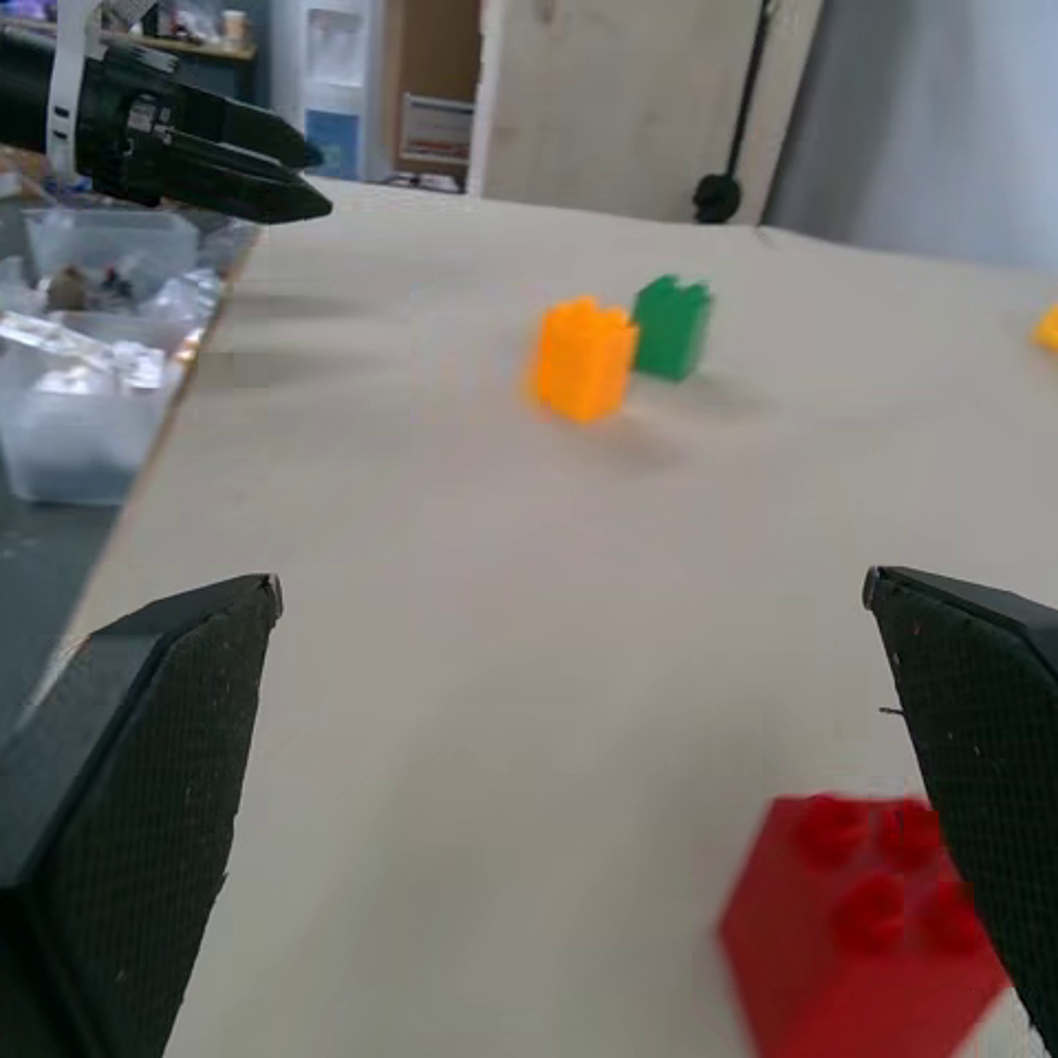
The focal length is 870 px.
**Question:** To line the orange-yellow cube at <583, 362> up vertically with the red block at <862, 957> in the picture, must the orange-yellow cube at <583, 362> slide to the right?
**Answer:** yes

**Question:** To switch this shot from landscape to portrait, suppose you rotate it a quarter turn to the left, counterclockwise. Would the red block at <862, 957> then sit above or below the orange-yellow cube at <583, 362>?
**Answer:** above

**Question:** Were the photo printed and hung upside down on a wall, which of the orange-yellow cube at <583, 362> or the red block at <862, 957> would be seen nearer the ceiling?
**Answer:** the red block

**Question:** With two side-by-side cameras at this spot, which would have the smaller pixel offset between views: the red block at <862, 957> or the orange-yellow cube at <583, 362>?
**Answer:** the orange-yellow cube

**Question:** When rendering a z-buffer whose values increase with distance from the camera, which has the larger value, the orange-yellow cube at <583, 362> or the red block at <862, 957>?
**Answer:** the orange-yellow cube

